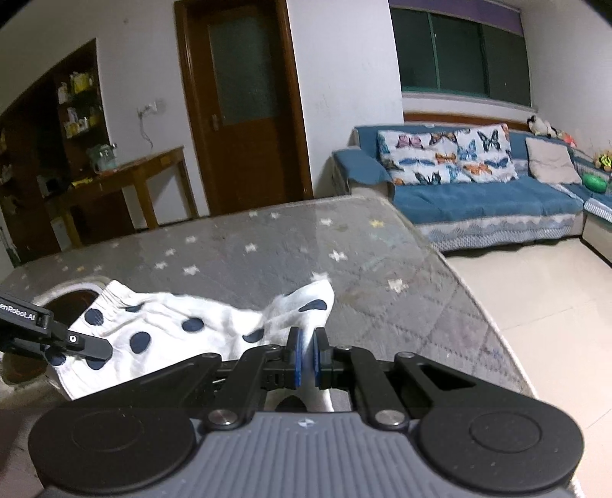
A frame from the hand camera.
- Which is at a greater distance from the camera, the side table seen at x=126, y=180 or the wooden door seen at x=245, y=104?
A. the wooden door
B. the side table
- A. the wooden door
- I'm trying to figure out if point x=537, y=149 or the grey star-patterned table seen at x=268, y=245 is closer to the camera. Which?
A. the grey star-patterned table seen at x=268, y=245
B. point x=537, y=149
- A. the grey star-patterned table seen at x=268, y=245
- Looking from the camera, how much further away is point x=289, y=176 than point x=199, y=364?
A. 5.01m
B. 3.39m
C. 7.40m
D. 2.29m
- D. 2.29m
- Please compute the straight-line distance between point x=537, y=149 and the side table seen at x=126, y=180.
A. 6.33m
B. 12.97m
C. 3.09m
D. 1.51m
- C. 3.09m
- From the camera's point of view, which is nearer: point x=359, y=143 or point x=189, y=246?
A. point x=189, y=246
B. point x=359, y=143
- A. point x=189, y=246
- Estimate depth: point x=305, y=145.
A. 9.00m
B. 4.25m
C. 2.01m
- C. 2.01m
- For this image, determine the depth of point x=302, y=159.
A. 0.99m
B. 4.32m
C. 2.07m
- C. 2.07m
